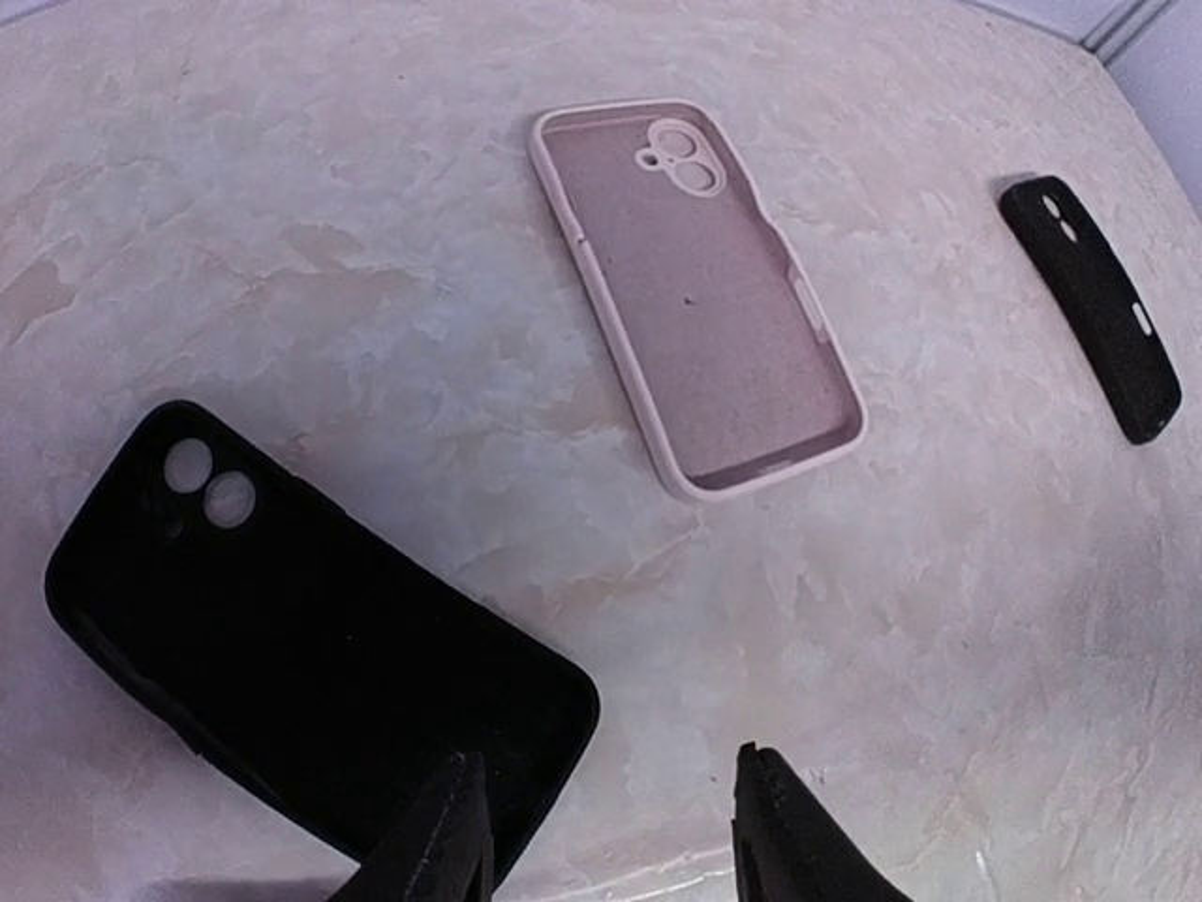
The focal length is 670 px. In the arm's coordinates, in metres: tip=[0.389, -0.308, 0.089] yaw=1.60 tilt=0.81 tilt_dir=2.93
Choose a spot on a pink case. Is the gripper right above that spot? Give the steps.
Pink case: at (744, 395)
Going straight down, the gripper lands at: (540, 736)
Offset right in the picture ~ 0.065 m
Offset up in the picture ~ 0.102 m
Picture right, in the arm's axes = (cos(yaw), sin(yaw)) = (cos(1.60), sin(1.60)) = (-0.029, 1.000)
Picture up, in the arm's axes = (-sin(yaw), cos(yaw)) = (-1.000, -0.029)
Move = offset right * picture right + offset up * picture up = 0.065 * (-0.029, 1.000) + 0.102 * (-1.000, -0.029) = (-0.104, 0.062) m
New position = tip + move = (0.389, -0.308) + (-0.104, 0.062) = (0.285, -0.246) m
Distance to move = sqrt((-0.104)**2 + 0.062**2) = 0.121 m
Lined up (within 0.02 m)? 0.121 >= 0.02, so no
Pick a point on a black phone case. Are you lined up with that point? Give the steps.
Black phone case: at (327, 671)
Going straight down, the gripper lands at: (540, 736)
Offset right in the picture ~ -0.057 m
Offset up in the picture ~ 0.016 m
Picture right, in the arm's axes = (cos(yaw), sin(yaw)) = (cos(1.60), sin(1.60)) = (-0.029, 1.000)
Picture up, in the arm's axes = (-sin(yaw), cos(yaw)) = (-1.000, -0.029)
Move = offset right * picture right + offset up * picture up = -0.057 * (-0.029, 1.000) + 0.016 * (-1.000, -0.029) = (-0.014, -0.057) m
New position = tip + move = (0.389, -0.308) + (-0.014, -0.057) = (0.375, -0.365) m
Distance to move = sqrt((-0.014)**2 + (-0.057)**2) = 0.059 m
Lined up (within 0.02 m)? 0.059 >= 0.02, so no
